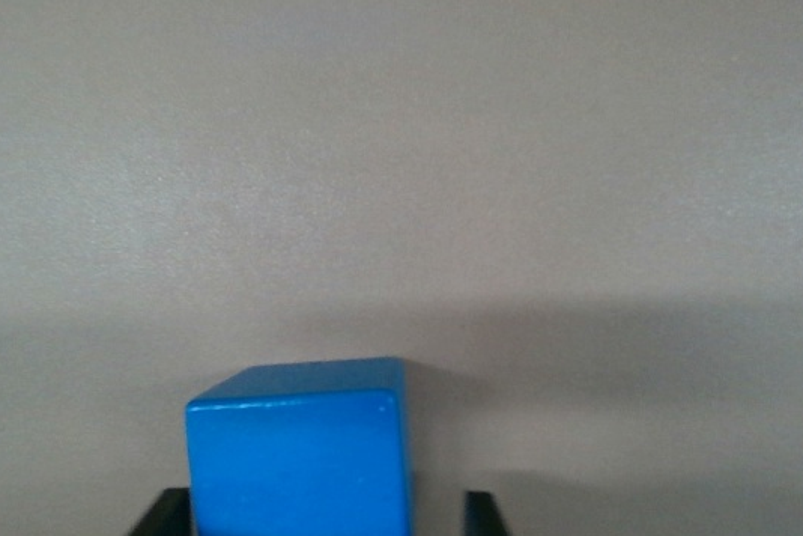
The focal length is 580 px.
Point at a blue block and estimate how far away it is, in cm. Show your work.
Location: (296, 444)
Opposite edges: (192, 492), (409, 478)
Apparent size = sqrt((409 - 192)^2 + (492 - 478)^2) = 217 px
Actual size: about 4.7 cm
Distance = focal length * actual size / apparent size = 580 * 4.7 / 217 = 12.6 cm
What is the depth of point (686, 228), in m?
0.17
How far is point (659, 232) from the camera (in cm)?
16.6
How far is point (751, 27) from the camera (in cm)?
16.2
